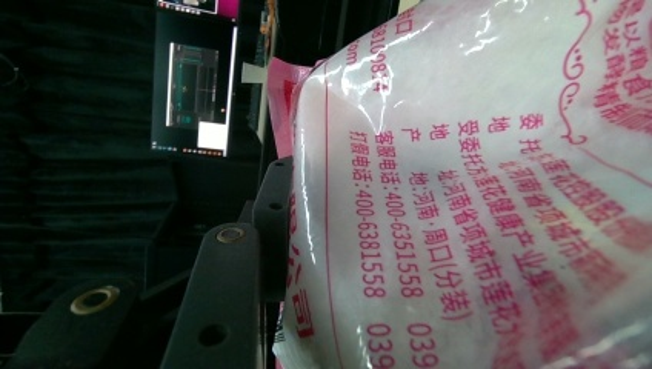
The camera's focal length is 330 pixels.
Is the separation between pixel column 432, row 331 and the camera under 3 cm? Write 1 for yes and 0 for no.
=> 0
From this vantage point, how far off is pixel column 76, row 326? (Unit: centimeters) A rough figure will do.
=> 5 cm
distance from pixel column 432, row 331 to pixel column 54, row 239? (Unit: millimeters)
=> 2517 mm
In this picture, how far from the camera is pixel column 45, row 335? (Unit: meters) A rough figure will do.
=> 0.05 m
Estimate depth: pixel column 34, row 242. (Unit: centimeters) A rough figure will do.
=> 196 cm
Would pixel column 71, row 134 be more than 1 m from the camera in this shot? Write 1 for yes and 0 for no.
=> 1
